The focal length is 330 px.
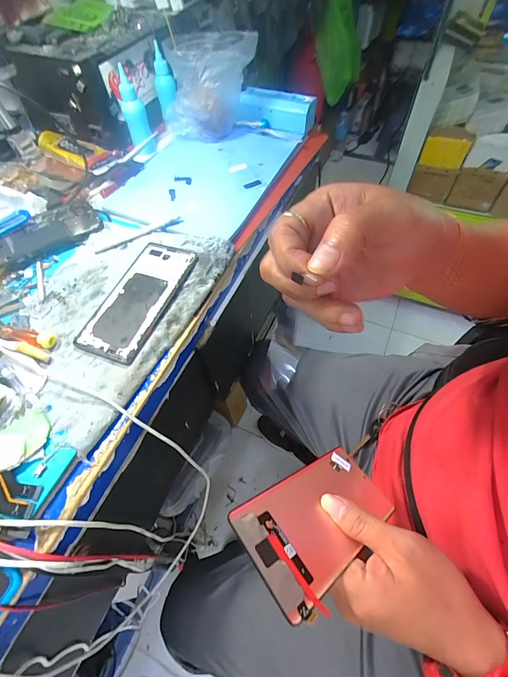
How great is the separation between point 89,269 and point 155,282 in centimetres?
9.8

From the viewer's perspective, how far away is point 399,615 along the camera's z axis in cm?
21.2

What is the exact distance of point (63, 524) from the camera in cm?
27.1

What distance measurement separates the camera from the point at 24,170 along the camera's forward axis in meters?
0.479

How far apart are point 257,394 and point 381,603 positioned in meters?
0.475

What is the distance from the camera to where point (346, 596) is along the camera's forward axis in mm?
219

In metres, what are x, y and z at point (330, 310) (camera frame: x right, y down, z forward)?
(0.048, -0.017, 0.203)

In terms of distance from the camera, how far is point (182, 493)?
690 millimetres

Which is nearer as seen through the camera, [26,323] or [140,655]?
[26,323]

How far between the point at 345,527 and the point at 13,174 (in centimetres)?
60.0

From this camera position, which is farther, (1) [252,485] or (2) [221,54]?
(1) [252,485]

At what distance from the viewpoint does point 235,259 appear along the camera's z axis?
0.432 meters

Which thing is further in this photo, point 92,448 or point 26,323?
point 26,323

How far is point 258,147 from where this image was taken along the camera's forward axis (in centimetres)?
56.6

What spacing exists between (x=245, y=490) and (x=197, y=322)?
791mm

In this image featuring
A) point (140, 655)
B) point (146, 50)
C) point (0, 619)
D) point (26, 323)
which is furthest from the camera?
point (140, 655)

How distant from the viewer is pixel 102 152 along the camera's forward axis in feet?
1.644

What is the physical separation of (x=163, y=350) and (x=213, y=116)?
1.327ft

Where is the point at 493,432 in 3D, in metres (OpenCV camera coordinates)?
(0.207, 0.081, 0.282)

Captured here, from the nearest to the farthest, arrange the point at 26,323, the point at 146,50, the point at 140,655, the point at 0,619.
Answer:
1. the point at 0,619
2. the point at 26,323
3. the point at 146,50
4. the point at 140,655

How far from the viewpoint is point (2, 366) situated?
0.332m

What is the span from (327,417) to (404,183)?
80.7 cm

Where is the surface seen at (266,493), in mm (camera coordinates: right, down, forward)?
(9, 119, 249)
